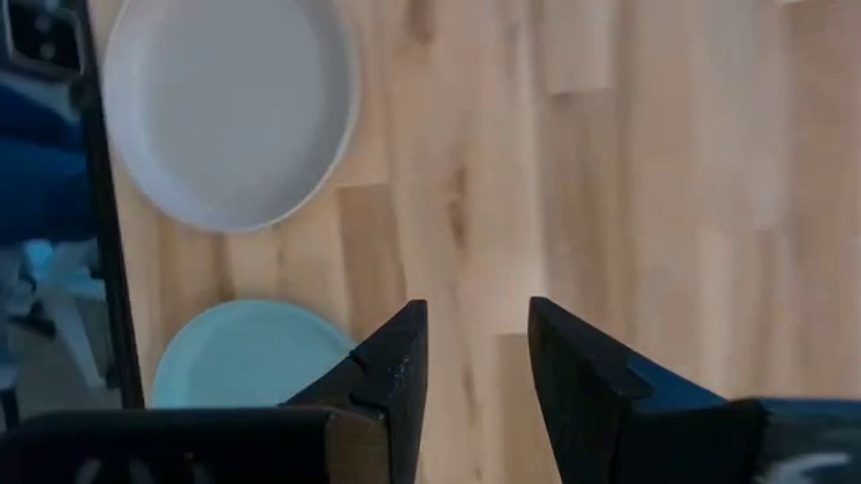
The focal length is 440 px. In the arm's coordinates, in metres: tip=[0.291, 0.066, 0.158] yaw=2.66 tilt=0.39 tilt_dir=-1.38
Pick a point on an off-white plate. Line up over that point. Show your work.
Off-white plate: pixel (232, 73)
Spot straight below the gripper: (524, 258)
Gap right in the picture ≈ -0.199 m
Gap up in the picture ≈ 0.124 m
Picture right, in the arm's axes = (cos(yaw), sin(yaw)) = (cos(2.66), sin(2.66)) = (-0.886, 0.463)
Picture up, in the arm's axes = (-sin(yaw), cos(yaw)) = (-0.463, -0.886)
Move = gap right × picture right + gap up × picture up = -0.199 × (-0.886, 0.463) + 0.124 × (-0.463, -0.886) = (0.119, -0.202) m
New position = tip + move = (0.291, 0.066) + (0.119, -0.202) = (0.410, -0.136) m
Length of the move = √(0.119² + (-0.202)²) = 0.234 m
Already lined up (within 0.02 m)? 0.234 ≥ 0.02, so no
